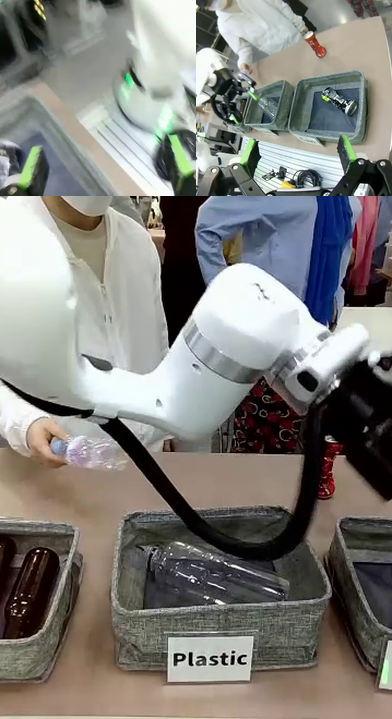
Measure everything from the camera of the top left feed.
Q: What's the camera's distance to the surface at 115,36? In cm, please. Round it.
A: 200 cm
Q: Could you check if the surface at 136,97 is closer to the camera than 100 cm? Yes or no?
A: yes
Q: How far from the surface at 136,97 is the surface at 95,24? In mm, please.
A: 1719 mm
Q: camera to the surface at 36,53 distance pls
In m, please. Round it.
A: 1.67 m
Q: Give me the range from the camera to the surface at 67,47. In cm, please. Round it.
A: 190 cm
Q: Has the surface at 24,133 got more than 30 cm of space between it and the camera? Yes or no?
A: yes
